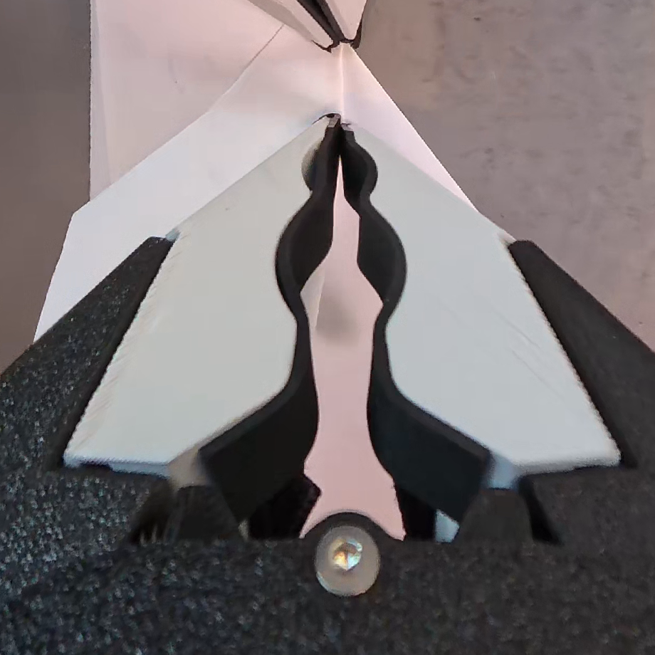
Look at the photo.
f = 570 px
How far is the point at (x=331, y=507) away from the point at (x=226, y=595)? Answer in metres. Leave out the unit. 0.137
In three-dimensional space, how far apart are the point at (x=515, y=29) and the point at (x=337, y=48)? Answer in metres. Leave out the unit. 0.045
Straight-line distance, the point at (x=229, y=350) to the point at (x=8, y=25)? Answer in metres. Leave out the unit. 0.135
